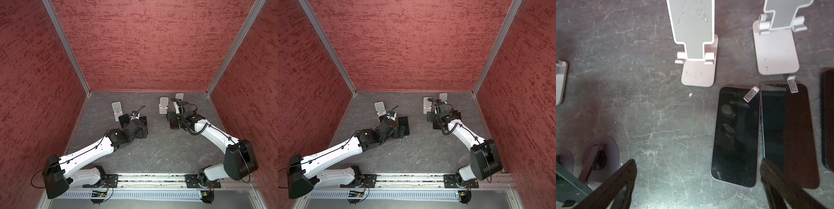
(1) you're the gripper. is the pink-edged phone seen at [734, 135] less than 0.09m from your fingertips?
Solution: nope
